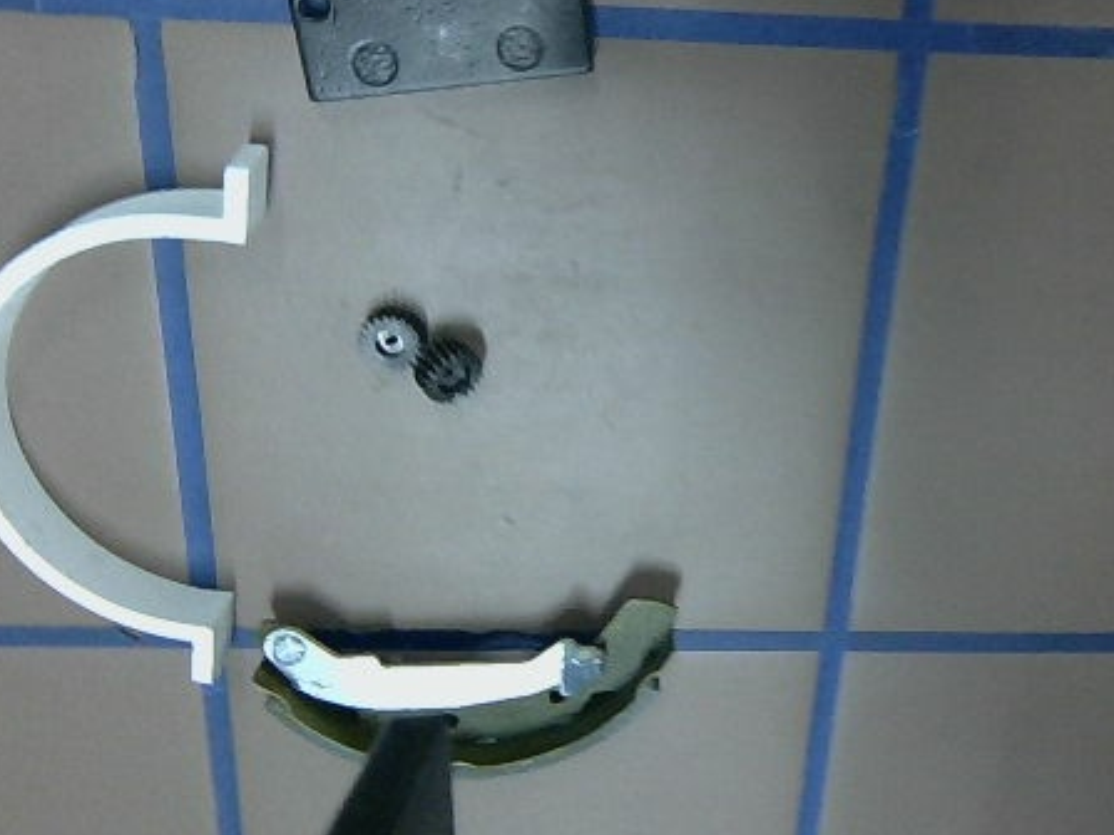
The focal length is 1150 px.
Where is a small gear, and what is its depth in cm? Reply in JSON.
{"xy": [391, 336], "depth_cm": 39.5}
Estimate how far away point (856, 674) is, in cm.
46.7
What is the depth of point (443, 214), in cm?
38.5
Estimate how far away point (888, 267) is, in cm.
40.5
